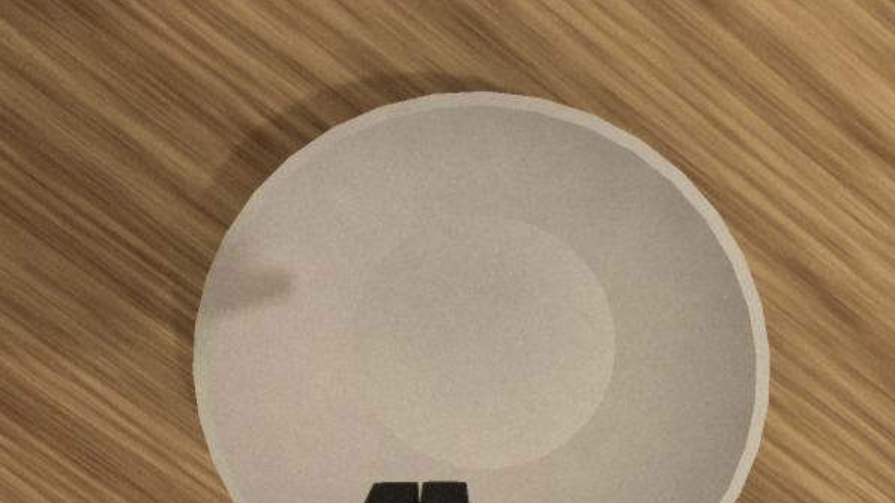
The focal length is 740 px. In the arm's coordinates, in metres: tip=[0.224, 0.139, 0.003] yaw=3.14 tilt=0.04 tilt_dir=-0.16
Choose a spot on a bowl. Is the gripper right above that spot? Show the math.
Bowl: at (487, 347)
Going straight down, the gripper lands at: (470, 306)
Offset right in the image ≈ 0.004 m
Offset up in the image ≈ -0.012 m
Image right, in the arm's axes = (cos(yaw), sin(yaw)) = (cos(3.14), sin(3.14)) = (-1.000, 0.002)
Image up, in the arm's axes = (-sin(yaw), cos(yaw)) = (-0.002, -1.000)
Move = offset right · image right + offset up · image up = 0.004 · (-1.000, 0.002) + (-0.012) · (-0.002, -1.000) = (-0.004, 0.012) m
Goal = tip + move = (0.224, 0.139) + (-0.004, 0.012) = (0.220, 0.151) m
Length of the move = √((-0.004)² + 0.012²) = 0.013 m
Lined up (within 0.02 m)? 0.013 < 0.02, so yes
